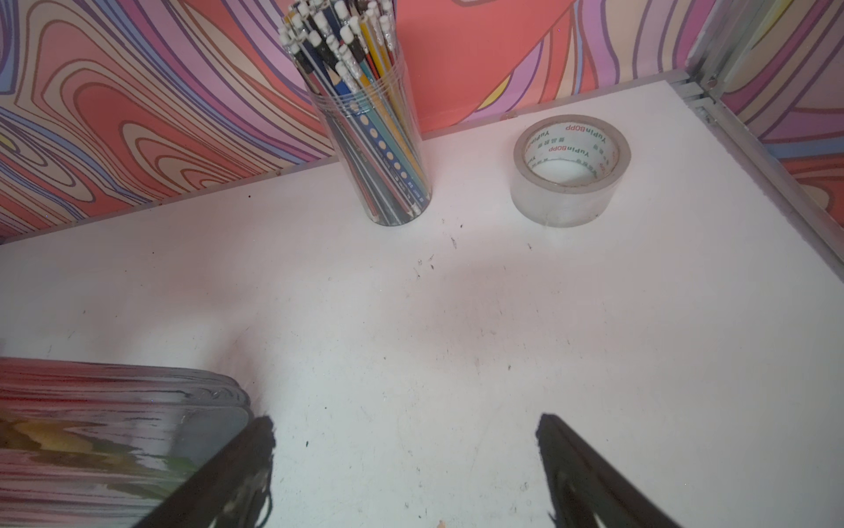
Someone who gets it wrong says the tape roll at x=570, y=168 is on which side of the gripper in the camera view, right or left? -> left
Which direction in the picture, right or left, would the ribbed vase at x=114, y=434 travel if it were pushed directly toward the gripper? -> right
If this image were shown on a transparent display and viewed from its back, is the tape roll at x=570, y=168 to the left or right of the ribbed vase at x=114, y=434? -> left
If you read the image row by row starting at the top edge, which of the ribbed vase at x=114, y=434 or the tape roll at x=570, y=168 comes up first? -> the tape roll
